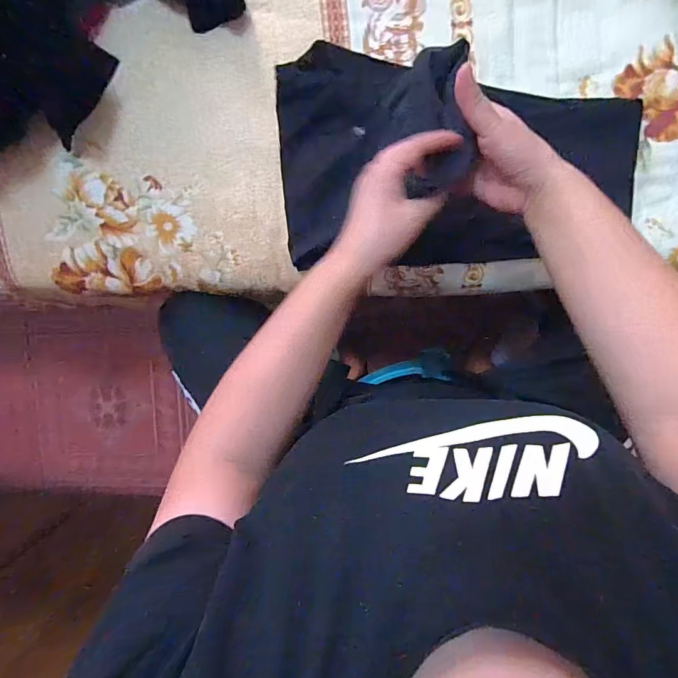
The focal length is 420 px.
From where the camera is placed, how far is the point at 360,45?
0.483 m

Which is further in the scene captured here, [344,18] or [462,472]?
[344,18]

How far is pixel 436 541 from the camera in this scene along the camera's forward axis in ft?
0.738

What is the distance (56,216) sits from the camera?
20.91 inches

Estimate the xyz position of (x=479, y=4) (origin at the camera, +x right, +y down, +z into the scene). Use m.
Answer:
(0.156, -0.372, 0.472)

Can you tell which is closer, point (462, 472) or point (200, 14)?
point (462, 472)

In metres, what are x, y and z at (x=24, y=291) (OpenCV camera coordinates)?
(-0.434, -0.066, 0.586)

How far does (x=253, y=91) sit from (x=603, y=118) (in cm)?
40.0

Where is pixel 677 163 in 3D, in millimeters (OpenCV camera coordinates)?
(376, -195, 471)

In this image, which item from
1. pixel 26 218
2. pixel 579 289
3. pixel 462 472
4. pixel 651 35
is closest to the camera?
pixel 462 472

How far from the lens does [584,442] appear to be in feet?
0.844

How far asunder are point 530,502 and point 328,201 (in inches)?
14.19

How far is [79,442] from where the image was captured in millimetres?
1143

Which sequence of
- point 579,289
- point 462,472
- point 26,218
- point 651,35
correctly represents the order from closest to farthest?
point 462,472 < point 579,289 < point 651,35 < point 26,218

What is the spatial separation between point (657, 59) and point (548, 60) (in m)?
0.112

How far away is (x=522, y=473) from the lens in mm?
246

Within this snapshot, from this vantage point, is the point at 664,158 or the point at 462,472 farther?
the point at 664,158

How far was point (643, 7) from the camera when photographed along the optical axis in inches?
18.24

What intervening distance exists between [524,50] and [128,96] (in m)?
0.468

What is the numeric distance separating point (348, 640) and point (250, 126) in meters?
0.512

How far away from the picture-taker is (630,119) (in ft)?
1.532

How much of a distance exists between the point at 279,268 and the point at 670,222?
18.02 inches

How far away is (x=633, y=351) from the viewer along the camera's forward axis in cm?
30.6
